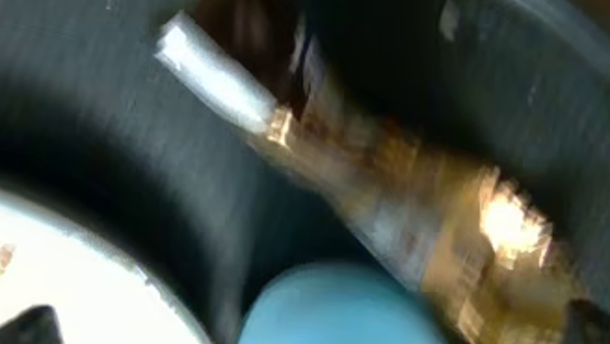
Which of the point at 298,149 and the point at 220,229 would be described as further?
the point at 220,229

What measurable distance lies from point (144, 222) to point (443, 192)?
8.4 cm

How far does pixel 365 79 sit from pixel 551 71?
48mm

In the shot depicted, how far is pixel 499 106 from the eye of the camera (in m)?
0.16

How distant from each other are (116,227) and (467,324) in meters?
0.10

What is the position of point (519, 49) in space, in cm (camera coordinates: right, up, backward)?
(5.5, 3.1, -15.0)

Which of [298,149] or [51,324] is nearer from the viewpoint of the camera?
[51,324]

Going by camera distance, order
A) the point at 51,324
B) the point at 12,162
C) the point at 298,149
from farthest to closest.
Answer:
the point at 12,162, the point at 298,149, the point at 51,324

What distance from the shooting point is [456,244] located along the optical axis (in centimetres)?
13.6

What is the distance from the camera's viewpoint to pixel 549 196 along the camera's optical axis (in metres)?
0.18

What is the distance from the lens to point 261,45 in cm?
11.7

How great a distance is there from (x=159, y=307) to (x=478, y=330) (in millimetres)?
91

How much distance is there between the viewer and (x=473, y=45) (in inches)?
5.90

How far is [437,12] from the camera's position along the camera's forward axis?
0.14 m

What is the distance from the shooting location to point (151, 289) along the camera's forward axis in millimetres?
171

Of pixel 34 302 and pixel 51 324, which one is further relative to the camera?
pixel 34 302

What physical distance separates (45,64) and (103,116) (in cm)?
1.8

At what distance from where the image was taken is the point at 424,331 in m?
0.17

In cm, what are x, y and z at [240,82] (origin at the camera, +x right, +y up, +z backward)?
(-1.2, 1.7, -11.5)

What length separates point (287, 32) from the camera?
0.403ft

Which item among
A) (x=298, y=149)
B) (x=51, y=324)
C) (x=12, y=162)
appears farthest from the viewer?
(x=12, y=162)

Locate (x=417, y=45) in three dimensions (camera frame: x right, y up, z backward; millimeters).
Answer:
(28, 32, -150)

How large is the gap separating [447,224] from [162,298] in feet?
0.28
